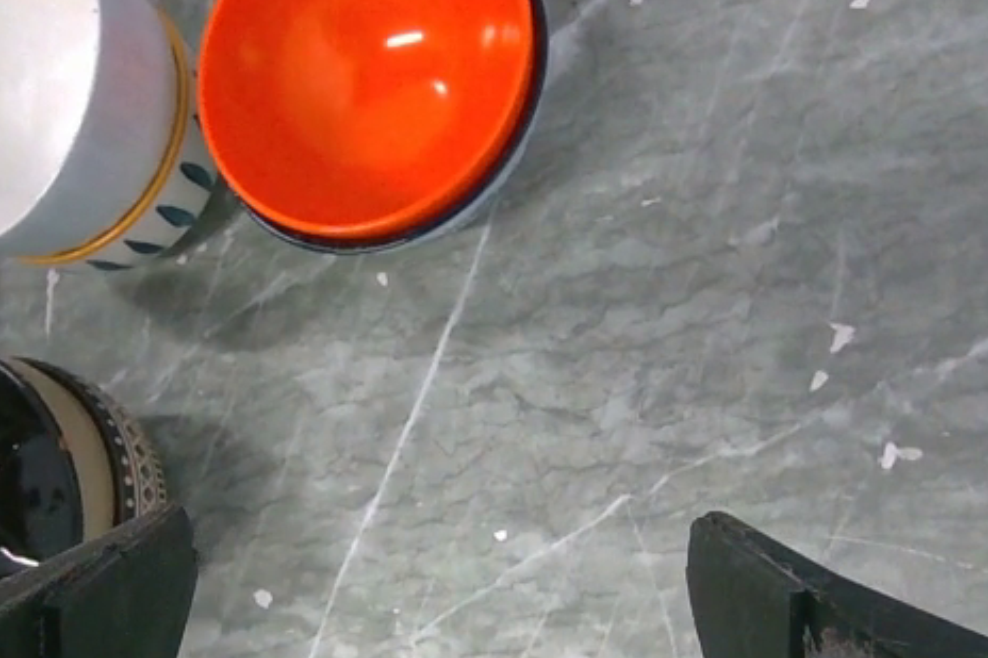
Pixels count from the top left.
The white bowl at (33,79) never gets reached by a sideways scan starting at the image centre if the scan goes which way, left or right?
1. left
2. right
Answer: 2
Would the white bowl at (33,79) have to move leftward in the picture to reach its centre?
1. no
2. yes
Answer: 1
